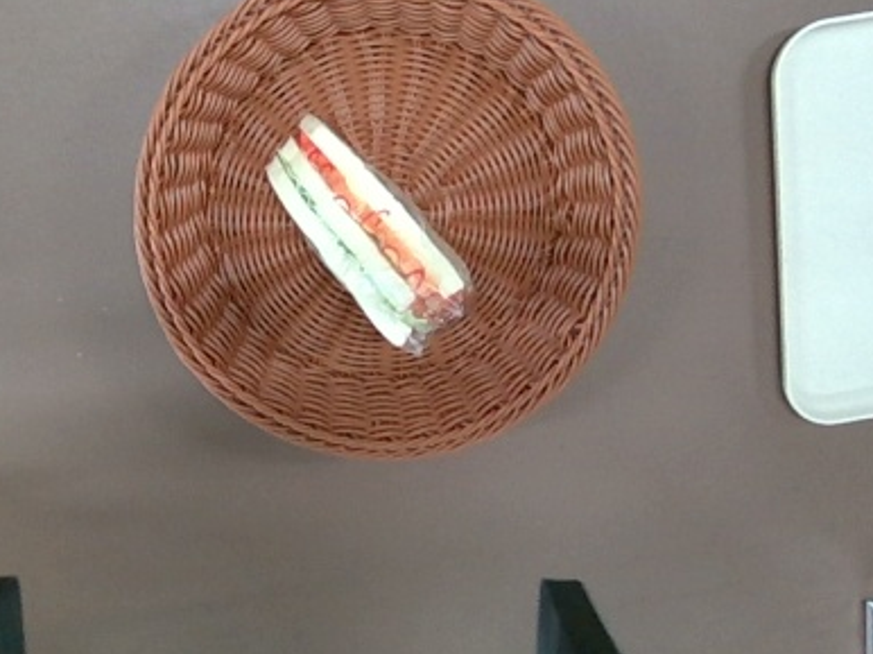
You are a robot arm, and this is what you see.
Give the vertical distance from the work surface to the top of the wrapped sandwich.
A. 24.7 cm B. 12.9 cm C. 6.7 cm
B
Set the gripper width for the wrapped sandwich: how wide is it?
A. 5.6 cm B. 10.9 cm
A
